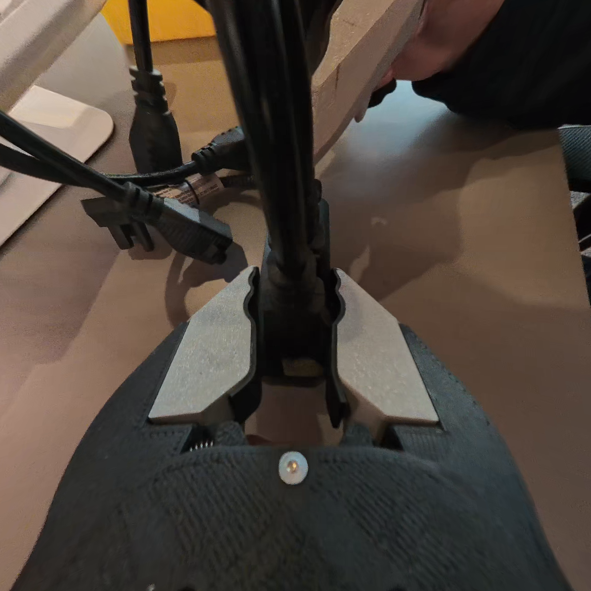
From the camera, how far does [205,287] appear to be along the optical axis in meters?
0.180

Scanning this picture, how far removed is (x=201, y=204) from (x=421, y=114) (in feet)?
0.722

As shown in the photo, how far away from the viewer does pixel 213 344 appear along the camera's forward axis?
8.4 centimetres

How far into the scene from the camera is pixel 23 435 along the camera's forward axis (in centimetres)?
15.0

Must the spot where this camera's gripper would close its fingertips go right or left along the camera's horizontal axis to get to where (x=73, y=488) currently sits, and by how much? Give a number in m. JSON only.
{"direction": "left", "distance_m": 0.045}

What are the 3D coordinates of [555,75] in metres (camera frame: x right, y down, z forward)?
(0.188, -0.158, 0.179)

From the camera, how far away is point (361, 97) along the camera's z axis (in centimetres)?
8.9

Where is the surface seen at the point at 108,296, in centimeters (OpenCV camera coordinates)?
(-13.5, 0.1, 17.9)

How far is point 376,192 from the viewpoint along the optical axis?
204mm

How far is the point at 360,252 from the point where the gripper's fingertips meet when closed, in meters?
0.062

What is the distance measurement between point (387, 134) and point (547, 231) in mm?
150

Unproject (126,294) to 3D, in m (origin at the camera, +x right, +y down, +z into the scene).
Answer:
(-0.122, -0.001, 0.180)

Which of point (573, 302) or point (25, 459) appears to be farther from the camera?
point (573, 302)

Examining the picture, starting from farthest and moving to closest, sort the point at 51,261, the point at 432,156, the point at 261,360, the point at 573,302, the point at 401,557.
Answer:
the point at 432,156 → the point at 51,261 → the point at 573,302 → the point at 261,360 → the point at 401,557

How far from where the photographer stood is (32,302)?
179mm

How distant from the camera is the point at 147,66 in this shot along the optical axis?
13.9cm

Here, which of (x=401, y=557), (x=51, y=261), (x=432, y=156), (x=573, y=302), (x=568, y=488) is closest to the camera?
(x=401, y=557)

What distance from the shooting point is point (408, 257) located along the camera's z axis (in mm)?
183

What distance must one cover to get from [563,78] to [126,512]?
1.073 feet

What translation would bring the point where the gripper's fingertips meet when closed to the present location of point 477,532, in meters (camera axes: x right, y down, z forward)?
(0.031, 0.055, -0.111)

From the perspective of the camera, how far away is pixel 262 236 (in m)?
0.193

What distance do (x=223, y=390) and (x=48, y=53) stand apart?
0.238 m

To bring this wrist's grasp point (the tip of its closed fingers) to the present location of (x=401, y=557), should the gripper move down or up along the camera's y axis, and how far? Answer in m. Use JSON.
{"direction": "down", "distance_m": 0.056}

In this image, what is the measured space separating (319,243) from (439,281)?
116 mm

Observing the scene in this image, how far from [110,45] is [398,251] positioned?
0.398 metres

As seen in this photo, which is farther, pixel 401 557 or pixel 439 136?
pixel 439 136

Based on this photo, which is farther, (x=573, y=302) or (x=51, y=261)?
(x=51, y=261)
